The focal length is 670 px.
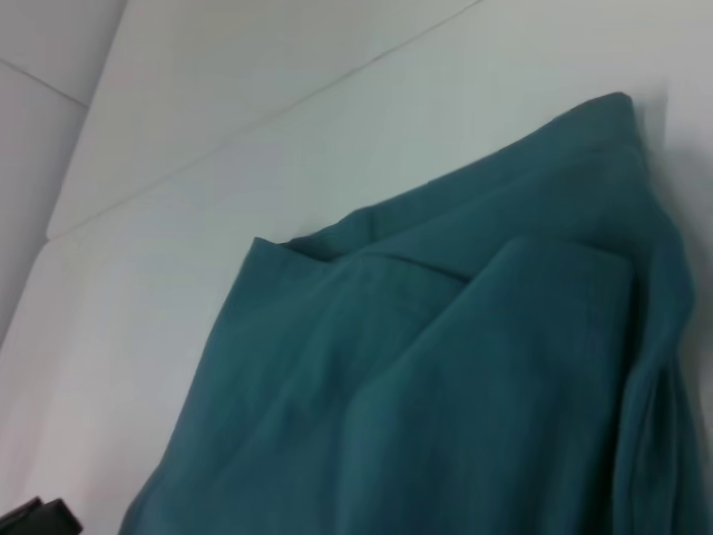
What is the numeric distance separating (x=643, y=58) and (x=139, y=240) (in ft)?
1.537

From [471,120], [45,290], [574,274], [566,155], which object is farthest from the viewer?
[45,290]

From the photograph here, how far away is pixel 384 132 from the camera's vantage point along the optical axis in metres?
0.402

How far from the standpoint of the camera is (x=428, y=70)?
39.4cm

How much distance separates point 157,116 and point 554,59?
50.1 cm

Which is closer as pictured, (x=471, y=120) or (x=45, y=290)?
(x=471, y=120)

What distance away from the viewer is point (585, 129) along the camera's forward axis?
288mm

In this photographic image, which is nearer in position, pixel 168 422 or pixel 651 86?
pixel 651 86

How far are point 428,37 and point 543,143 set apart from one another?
13.9 cm

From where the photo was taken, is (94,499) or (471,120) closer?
(471,120)

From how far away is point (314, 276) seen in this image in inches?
15.35

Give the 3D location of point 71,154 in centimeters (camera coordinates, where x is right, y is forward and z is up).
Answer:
(-39.7, 92.9, 15.9)

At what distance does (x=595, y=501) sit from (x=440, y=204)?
0.166 meters

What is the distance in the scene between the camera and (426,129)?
375 mm

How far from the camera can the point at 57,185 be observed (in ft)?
2.988

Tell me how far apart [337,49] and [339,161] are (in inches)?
4.19

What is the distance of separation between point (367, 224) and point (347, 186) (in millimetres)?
42

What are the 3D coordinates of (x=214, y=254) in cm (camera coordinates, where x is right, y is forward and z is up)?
(-11.0, 50.2, 1.2)

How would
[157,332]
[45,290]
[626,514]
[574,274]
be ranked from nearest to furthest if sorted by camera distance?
1. [626,514]
2. [574,274]
3. [157,332]
4. [45,290]

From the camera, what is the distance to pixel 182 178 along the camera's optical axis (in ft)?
1.982

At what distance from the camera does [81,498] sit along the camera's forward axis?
0.508m

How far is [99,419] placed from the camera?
538 millimetres

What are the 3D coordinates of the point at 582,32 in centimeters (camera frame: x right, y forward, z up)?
(10.2, 31.7, 11.1)
